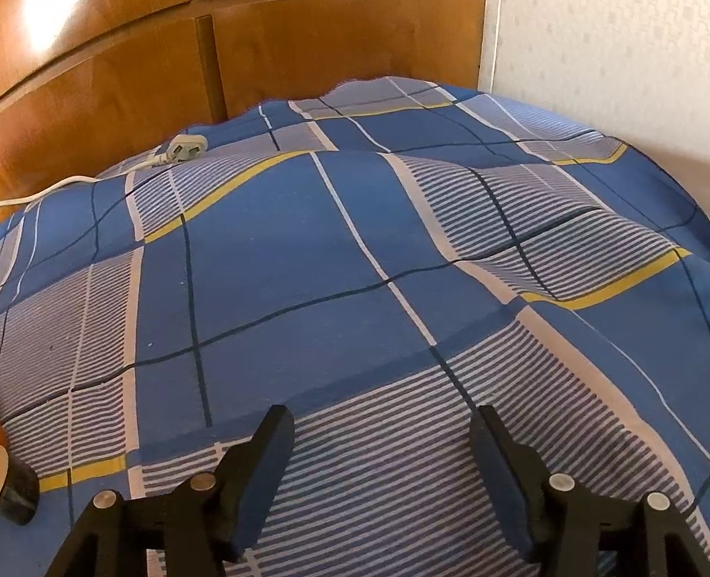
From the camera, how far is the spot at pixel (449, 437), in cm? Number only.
11.2
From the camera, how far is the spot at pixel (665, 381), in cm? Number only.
10.8
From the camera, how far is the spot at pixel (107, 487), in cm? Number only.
9.8
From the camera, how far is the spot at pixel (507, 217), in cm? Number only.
17.5
